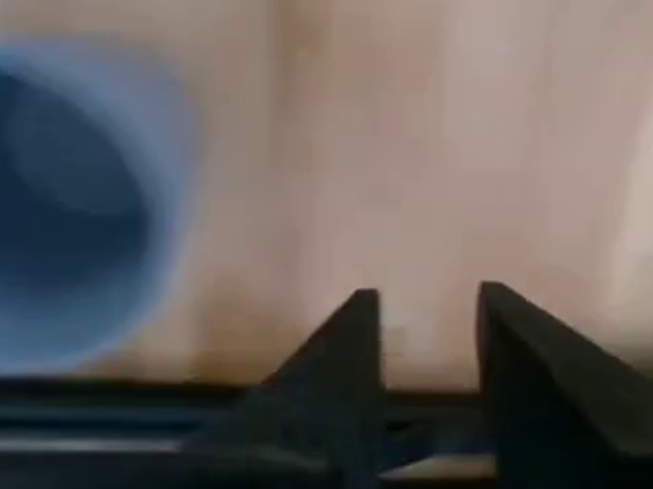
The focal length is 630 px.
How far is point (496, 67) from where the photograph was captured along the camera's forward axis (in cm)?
24.7

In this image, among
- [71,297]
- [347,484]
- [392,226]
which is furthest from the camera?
[392,226]

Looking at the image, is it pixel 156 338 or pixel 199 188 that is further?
pixel 156 338

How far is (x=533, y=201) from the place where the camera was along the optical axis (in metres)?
0.271

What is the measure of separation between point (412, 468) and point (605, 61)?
0.207 metres

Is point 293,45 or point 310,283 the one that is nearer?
point 293,45

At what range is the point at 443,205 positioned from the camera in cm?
27.0

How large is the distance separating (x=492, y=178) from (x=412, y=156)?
0.119 ft

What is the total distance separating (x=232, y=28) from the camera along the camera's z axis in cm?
23.9

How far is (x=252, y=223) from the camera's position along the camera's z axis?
271 mm

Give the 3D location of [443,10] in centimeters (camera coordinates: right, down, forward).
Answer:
(4.5, -9.0, 23.8)

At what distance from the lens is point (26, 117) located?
0.809ft

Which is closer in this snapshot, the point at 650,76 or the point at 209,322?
the point at 650,76

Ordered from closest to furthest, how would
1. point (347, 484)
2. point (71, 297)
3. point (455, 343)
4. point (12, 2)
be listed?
point (347, 484) < point (71, 297) < point (12, 2) < point (455, 343)

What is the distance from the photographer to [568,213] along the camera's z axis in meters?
0.273

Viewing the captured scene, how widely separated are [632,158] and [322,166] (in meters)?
0.134

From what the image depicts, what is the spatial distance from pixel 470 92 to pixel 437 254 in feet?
0.238

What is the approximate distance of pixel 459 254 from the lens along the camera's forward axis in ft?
0.918

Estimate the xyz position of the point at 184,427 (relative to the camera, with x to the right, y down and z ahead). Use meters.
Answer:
(-0.063, 0.082, 0.293)

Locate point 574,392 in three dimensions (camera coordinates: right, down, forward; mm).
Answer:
(26, 16, 66)

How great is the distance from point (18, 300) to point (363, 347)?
0.159 meters

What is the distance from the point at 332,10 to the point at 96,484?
0.738 ft

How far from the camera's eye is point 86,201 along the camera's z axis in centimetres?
26.1
